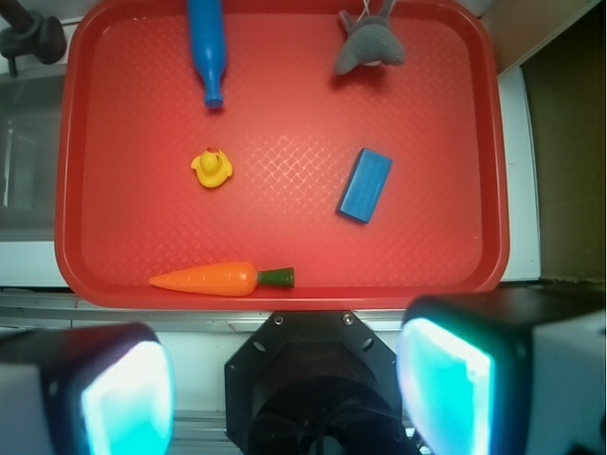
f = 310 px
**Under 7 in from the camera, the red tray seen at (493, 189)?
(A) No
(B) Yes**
(A) No

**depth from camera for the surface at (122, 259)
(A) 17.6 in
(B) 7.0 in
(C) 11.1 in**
(C) 11.1 in

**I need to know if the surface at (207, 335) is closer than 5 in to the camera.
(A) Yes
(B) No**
(B) No

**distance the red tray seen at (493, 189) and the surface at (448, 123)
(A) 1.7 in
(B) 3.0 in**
(B) 3.0 in

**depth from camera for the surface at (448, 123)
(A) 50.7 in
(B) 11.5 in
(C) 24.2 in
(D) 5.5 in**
(B) 11.5 in

